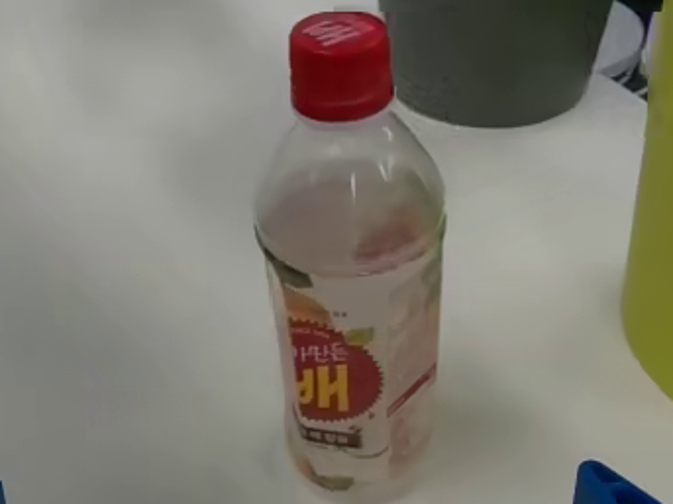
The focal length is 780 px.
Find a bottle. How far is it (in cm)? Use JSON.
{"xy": [350, 261], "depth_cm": 25.0}
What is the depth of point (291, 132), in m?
0.250
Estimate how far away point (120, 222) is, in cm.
51.5
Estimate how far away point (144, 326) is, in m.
0.440
